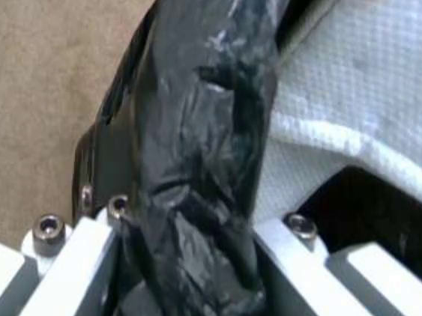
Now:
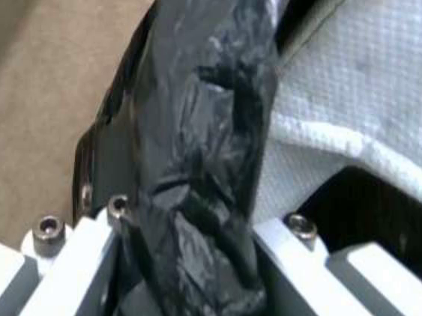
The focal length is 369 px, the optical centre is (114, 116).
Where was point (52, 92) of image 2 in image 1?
[3, 80]
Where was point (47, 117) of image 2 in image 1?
[0, 105]
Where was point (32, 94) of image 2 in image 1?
out of view
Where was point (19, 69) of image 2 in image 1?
out of view
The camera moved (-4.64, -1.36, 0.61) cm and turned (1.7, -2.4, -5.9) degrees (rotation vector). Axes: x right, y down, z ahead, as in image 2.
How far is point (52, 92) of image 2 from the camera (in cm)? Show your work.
Same point in image 1: (3, 80)
Lens distortion: small, but non-square pixels can throw off triangulation
Estimated depth ≈ 57.4 cm
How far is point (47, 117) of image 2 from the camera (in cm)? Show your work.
Same point in image 1: (0, 105)
Lens distortion: small
Without the rotation = (0, 105) rotated by (-1.7, 2.4, 5.9) degrees = (18, 105)
Disparity in x = 18 - 47 = -29 px
Pixels from centre = 18 - 114 = -96 px
Depth = (focal length × move right - pixels from centre × move ahead) / disparity = (369 × (-4.64) - (-96) × 0.61) / (-29) = (-1712.16 - (-58.56)) / (-29) = -1653.6 / (-29) = 57.0 cm
